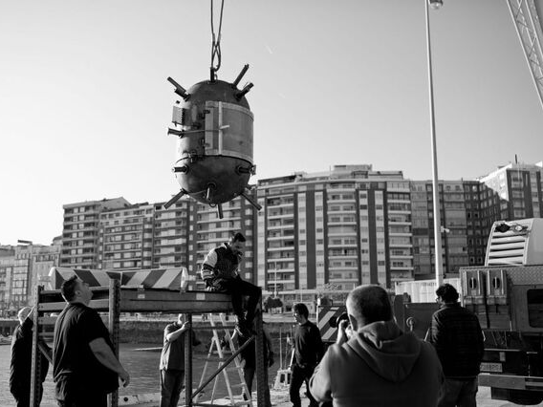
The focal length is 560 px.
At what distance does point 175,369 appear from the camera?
28.4ft

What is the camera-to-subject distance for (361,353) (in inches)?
108

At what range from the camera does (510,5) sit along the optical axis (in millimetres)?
14412

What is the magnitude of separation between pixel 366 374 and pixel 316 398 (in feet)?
1.13

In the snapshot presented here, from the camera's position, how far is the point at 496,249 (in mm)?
11259

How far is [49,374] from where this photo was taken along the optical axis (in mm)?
45413

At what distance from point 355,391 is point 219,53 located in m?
5.21

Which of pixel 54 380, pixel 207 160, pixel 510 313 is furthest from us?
pixel 510 313

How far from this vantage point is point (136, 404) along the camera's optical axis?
10.7m

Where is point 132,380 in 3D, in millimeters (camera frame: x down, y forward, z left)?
(13608, 42730, 10681)

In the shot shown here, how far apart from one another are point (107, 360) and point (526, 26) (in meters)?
13.5

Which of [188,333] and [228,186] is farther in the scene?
[188,333]

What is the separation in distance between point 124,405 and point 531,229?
8380mm

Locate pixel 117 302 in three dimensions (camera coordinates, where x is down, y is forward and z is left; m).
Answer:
(0.93, 5.23, 1.45)

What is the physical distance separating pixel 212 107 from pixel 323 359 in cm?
424

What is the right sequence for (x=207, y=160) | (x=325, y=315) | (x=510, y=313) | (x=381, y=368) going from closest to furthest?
(x=381, y=368), (x=207, y=160), (x=510, y=313), (x=325, y=315)

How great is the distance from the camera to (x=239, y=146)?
6580 mm

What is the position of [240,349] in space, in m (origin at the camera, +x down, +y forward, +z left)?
(1.86, 7.14, 0.40)

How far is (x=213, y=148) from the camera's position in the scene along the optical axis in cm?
640

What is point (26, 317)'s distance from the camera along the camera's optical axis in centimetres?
769

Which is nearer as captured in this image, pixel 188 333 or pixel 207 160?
pixel 207 160

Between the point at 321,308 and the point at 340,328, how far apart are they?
323 inches

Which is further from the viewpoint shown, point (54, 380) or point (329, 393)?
point (54, 380)
